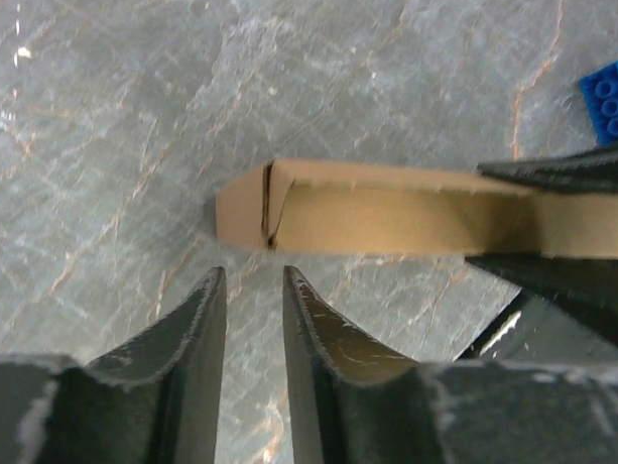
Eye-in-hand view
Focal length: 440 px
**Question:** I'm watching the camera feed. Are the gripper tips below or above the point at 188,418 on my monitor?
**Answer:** In the image, the gripper tips are above the point at 188,418.

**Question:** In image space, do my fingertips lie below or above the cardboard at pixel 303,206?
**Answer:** The fingertips appear below the cardboard at pixel 303,206 in the image.

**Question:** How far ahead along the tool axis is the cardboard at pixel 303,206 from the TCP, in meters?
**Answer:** Approximately 0.018 meters.

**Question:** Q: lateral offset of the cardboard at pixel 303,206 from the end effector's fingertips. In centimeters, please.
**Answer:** About 1.7 centimeters right.

